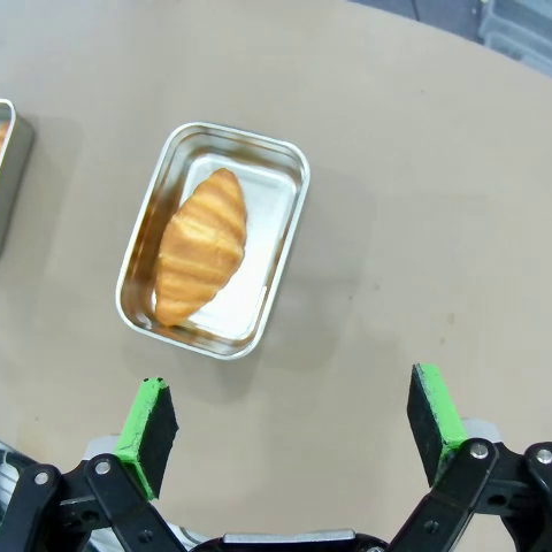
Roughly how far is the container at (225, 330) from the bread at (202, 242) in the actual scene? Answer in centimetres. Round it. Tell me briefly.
The real-world distance between the container at (225, 330) and the bread at (202, 242) is approximately 9 centimetres.
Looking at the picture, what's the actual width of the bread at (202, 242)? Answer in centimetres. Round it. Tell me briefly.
The real width of the bread at (202, 242) is roughly 7 centimetres.
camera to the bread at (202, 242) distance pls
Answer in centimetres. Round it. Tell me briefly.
Seen from the camera, the bread at (202, 242) lies at a depth of 34 centimetres.
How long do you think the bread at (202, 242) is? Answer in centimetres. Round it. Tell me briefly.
The longest side of the bread at (202, 242) is approximately 13 centimetres.
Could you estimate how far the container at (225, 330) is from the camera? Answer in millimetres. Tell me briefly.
The distance between the lens and the container at (225, 330) is 380 millimetres.
